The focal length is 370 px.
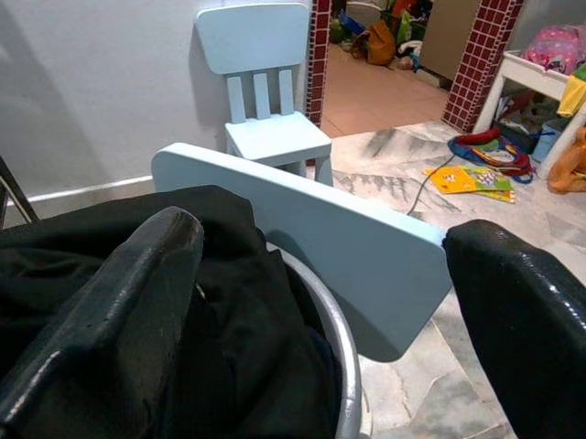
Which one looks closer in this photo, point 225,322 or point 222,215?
point 225,322

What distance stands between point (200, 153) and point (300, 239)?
15.1cm

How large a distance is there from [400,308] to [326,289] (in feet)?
0.266

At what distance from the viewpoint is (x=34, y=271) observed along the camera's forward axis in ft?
0.722

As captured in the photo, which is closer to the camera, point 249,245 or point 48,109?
point 249,245

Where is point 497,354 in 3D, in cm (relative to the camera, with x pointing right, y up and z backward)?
(4.3, -2.9, -7.8)

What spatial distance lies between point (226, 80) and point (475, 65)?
3.603 ft

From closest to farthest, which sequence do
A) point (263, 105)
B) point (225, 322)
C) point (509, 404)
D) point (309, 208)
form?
point (509, 404) → point (225, 322) → point (309, 208) → point (263, 105)

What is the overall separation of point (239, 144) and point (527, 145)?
1.209m

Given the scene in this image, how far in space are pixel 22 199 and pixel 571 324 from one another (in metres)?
1.168

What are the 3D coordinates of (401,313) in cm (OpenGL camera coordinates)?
(10.7, -9.5, -36.5)

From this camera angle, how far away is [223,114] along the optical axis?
121.8cm

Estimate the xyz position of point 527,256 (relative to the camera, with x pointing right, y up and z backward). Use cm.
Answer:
(4.6, -0.8, -7.3)

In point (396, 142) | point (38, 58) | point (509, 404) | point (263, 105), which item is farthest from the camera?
point (396, 142)

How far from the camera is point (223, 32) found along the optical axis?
1054 millimetres

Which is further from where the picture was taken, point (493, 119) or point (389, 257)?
point (493, 119)

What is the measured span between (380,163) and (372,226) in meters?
1.171

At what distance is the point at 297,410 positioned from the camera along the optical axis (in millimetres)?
207

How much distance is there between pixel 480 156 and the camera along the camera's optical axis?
1493 mm

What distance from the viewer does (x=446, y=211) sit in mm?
1256

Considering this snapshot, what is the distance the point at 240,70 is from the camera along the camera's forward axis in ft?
3.692

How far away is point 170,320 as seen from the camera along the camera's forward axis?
77 mm

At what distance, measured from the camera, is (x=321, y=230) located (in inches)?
14.61
